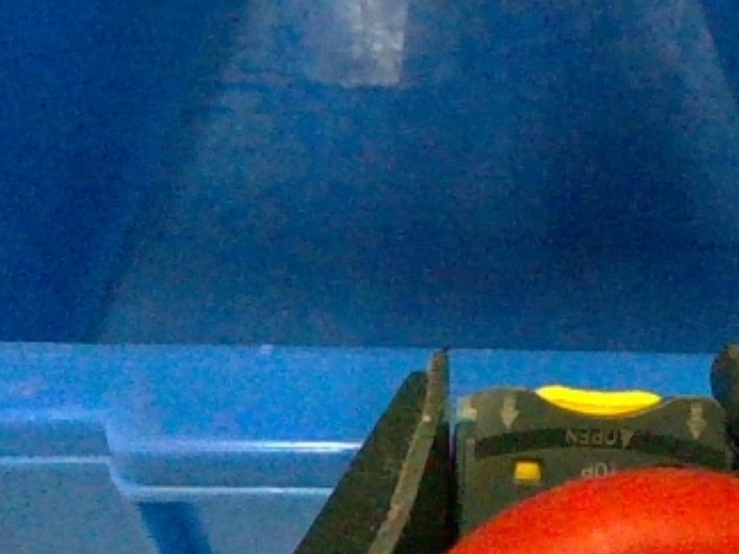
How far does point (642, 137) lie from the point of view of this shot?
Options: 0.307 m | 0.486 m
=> 0.486 m
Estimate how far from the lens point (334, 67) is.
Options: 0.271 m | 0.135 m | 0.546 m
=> 0.546 m
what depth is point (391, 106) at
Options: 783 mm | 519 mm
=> 519 mm
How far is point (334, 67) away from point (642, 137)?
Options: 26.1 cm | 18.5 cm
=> 18.5 cm
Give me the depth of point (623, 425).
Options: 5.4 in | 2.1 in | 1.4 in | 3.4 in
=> 3.4 in
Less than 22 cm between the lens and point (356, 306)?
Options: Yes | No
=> No
